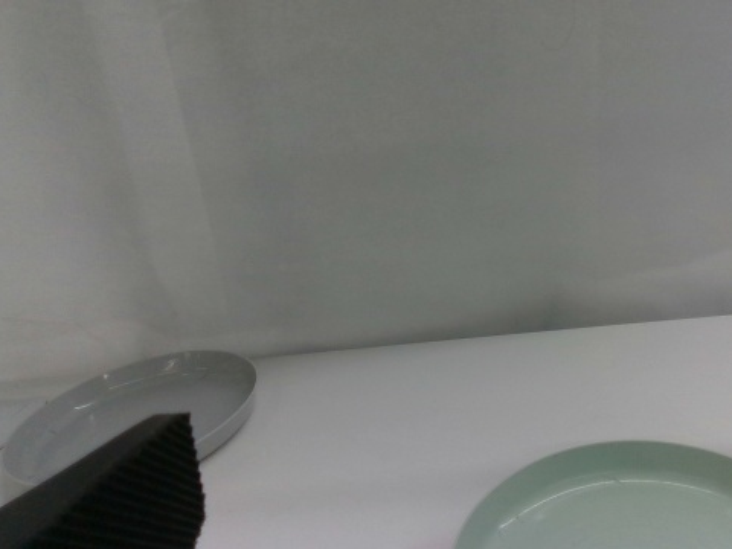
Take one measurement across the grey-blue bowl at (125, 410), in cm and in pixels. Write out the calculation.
Real size ~ 18.6 cm
Edge pixels: (12, 434), (253, 395)
Apparent size = sqrt((253 - 12)**2 + (434 - 395)**2) = 244 px
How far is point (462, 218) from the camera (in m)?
0.603
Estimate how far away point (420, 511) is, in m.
0.412
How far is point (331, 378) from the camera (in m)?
0.591
